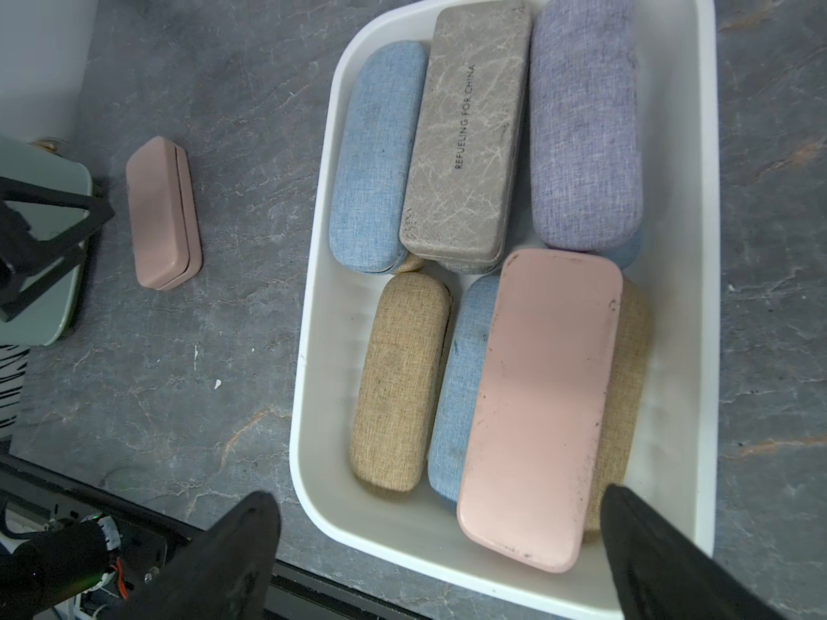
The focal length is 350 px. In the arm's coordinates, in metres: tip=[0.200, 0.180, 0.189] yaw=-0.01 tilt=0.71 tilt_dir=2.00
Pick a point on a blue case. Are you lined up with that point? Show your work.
Blue case: pixel (385, 99)
Going straight down, the gripper lands at: (507, 438)
Offset right in the picture ~ -0.077 m
Offset up in the picture ~ 0.209 m
Picture right, in the arm's axes = (cos(yaw), sin(yaw)) = (cos(-0.01), sin(-0.01)) = (1.000, -0.010)
Picture up, in the arm's axes = (-sin(yaw), cos(yaw)) = (0.010, 1.000)
Move = offset right * picture right + offset up * picture up = -0.077 * (1.000, -0.010) + 0.209 * (0.010, 1.000) = (-0.075, 0.210) m
Goal = tip + move = (0.200, 0.180) + (-0.075, 0.210) = (0.125, 0.390) m
Distance to move = sqrt((-0.075)**2 + 0.210**2) = 0.223 m
Lined up (within 0.02 m)? 0.223 >= 0.02, so no
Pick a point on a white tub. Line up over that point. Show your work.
White tub: pixel (410, 532)
Going straight down, the gripper lands at: (507, 438)
Offset right in the picture ~ -0.069 m
Offset up in the picture ~ -0.064 m
Picture right, in the arm's axes = (cos(yaw), sin(yaw)) = (cos(-0.01), sin(-0.01)) = (1.000, -0.010)
Picture up, in the arm's axes = (-sin(yaw), cos(yaw)) = (0.010, 1.000)
Move = offset right * picture right + offset up * picture up = -0.069 * (1.000, -0.010) + (-0.064) * (0.010, 1.000) = (-0.070, -0.063) m
Goal = tip + move = (0.200, 0.180) + (-0.070, -0.063) = (0.130, 0.117) m
Distance to move = sqrt((-0.070)**2 + (-0.063)**2) = 0.094 m
Lined up before moving (within 0.02 m)? 0.094 >= 0.02, so no
